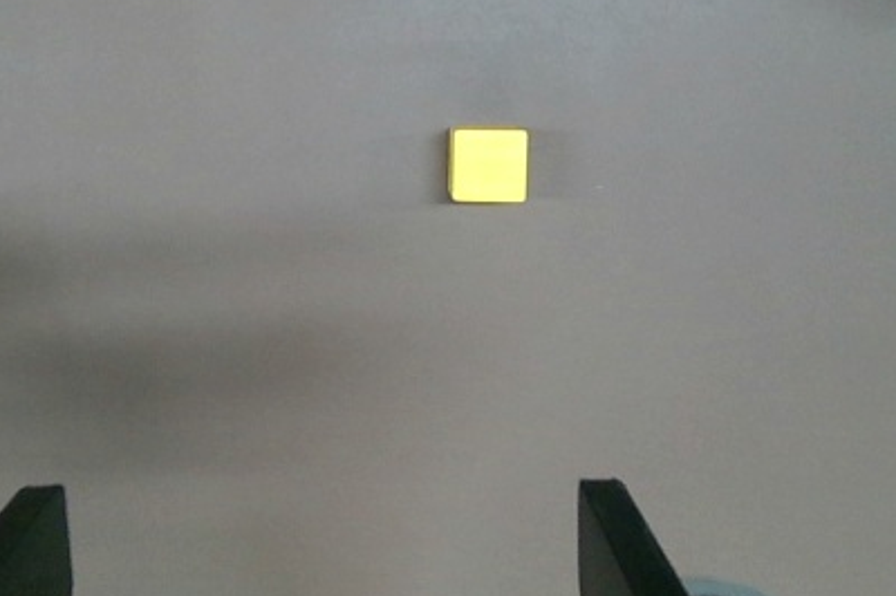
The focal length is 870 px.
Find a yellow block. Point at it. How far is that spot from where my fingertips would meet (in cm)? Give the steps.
Where the fingertips would meet: at (324, 498), depth ≈ 16.4 cm
Yellow block: at (489, 155), depth ≈ 61.0 cm
Forward = object depth - fingertip depth = 61.0 - 16.4 = 44.6 cm
Right of the fingertips ≈ 8.6 cm
Down from the fingertips ≈ -7.9 cm
Distance = √(forward² + right² + down²) = √(44.6² + 8.6² + (-7.9)²) = 46.1 cm
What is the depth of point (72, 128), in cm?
64.4
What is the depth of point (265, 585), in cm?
68.0
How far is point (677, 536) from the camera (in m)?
0.670
